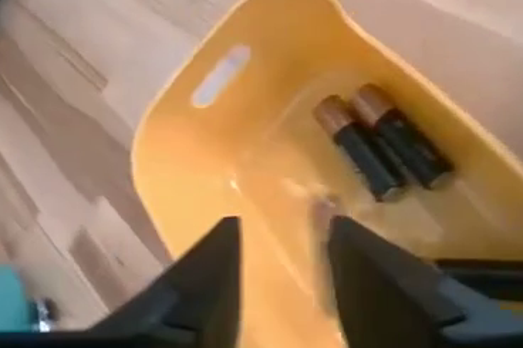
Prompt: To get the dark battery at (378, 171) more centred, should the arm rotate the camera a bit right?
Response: yes

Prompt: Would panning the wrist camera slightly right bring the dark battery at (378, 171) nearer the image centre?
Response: yes

